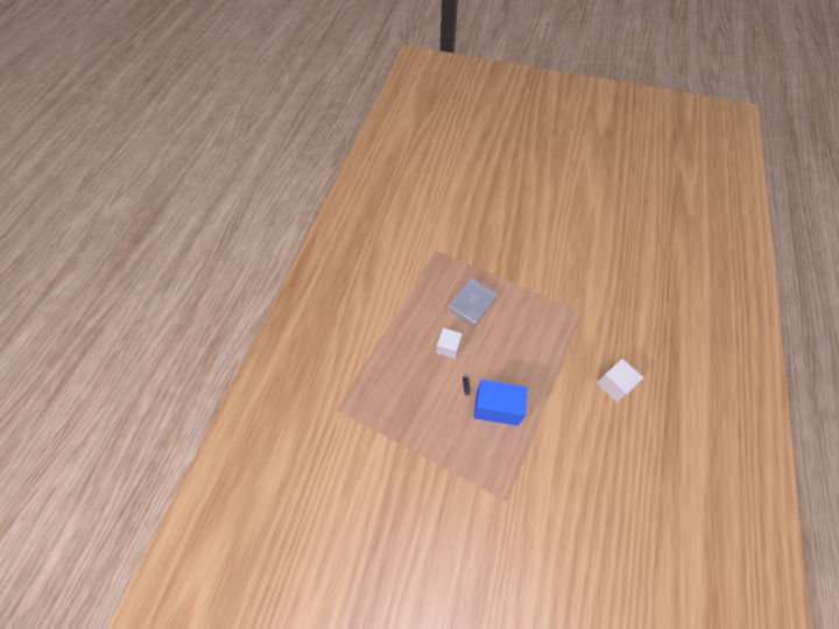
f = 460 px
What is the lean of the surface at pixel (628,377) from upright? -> 90 degrees
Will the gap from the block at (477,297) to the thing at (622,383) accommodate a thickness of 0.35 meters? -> No
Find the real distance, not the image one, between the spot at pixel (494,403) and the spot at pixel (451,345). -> 0.12 meters
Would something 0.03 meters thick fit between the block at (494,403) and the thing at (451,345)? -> Yes
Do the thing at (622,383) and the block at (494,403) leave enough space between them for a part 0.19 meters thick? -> No
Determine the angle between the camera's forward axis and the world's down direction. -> 28 degrees
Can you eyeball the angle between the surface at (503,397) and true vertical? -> 90 degrees
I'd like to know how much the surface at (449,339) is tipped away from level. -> 0 degrees
